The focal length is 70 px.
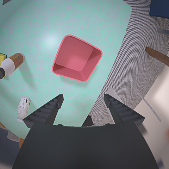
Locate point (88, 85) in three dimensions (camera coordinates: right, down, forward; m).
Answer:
(0.019, 0.005, 0.385)

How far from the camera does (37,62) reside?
0.244m

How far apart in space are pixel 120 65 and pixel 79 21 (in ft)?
4.909

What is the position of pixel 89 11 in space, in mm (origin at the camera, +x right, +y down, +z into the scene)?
(20, -267, 176)

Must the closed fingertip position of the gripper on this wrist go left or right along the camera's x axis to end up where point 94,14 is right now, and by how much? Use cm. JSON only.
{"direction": "right", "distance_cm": 3.9}

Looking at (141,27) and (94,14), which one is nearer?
(94,14)

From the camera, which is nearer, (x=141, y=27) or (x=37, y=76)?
(x=37, y=76)

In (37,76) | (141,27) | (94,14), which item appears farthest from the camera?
(141,27)

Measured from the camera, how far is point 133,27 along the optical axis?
95.3 cm

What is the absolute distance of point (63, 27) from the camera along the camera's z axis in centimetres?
19.6

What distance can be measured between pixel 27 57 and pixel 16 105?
14.15 inches

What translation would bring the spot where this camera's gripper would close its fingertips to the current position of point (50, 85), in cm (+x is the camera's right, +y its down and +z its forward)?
(-16.2, -1.3, 20.9)

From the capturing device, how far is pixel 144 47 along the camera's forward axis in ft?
4.244

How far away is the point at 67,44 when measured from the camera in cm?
23.7

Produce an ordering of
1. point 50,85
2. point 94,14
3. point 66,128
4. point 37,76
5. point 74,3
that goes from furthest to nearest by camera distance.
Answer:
point 50,85, point 37,76, point 94,14, point 74,3, point 66,128

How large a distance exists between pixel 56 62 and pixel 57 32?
11.5cm

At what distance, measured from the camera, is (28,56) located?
0.709ft

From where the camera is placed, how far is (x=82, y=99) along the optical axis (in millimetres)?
438

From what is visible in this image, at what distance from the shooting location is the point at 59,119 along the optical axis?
0.520 m

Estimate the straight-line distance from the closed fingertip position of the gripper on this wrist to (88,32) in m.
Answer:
0.244

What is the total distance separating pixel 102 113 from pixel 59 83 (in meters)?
2.579

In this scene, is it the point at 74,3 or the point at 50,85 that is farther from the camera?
the point at 50,85

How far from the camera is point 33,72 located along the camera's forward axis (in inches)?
10.29

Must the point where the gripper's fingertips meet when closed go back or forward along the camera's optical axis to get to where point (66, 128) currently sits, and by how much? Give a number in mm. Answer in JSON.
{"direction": "back", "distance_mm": 77}

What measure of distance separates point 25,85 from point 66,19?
338mm

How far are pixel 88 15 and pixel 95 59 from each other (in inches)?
6.93

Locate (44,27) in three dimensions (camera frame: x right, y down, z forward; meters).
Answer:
(-0.137, -0.198, 0.176)
